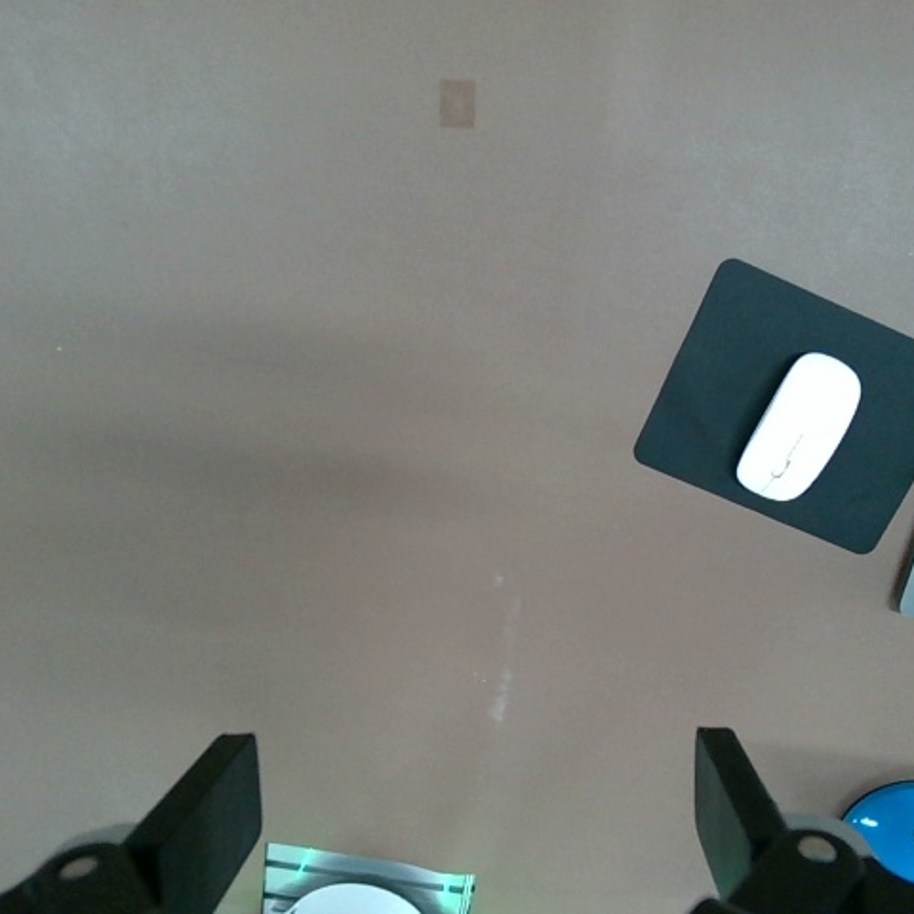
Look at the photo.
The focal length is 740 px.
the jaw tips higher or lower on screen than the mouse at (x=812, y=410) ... lower
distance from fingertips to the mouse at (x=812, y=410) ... 42.9 centimeters
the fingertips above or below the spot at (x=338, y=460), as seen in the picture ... below
